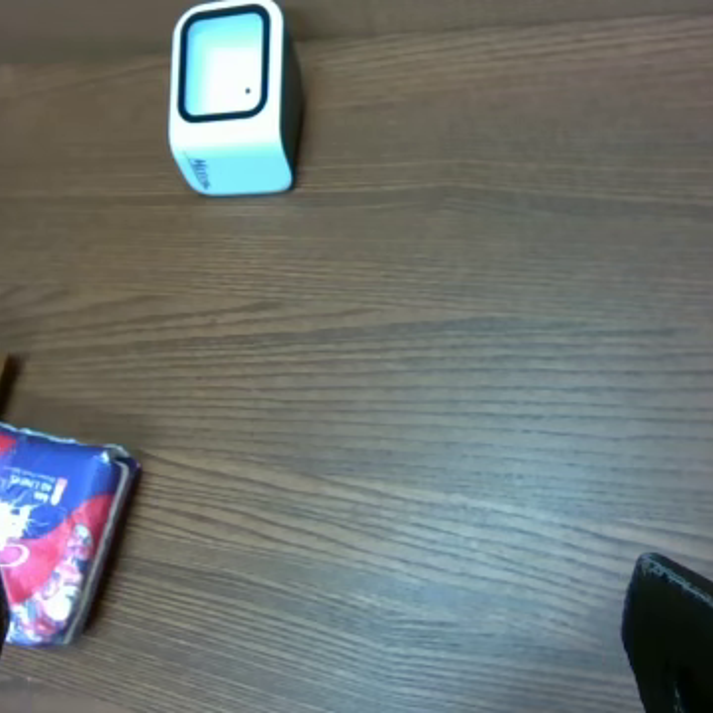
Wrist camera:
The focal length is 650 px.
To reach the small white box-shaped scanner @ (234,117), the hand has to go left.
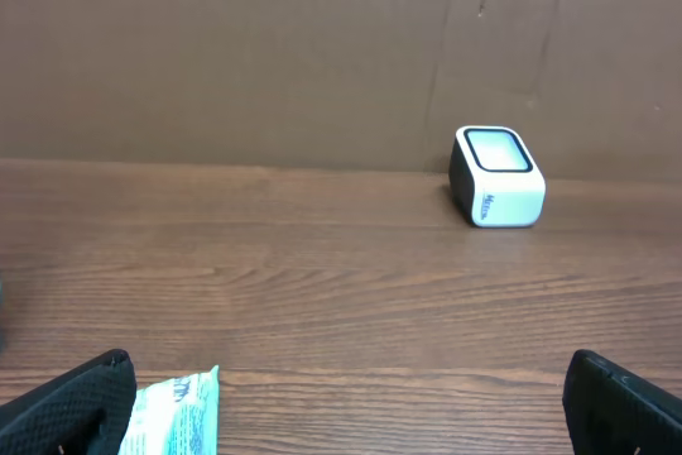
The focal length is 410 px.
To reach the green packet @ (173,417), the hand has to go left.
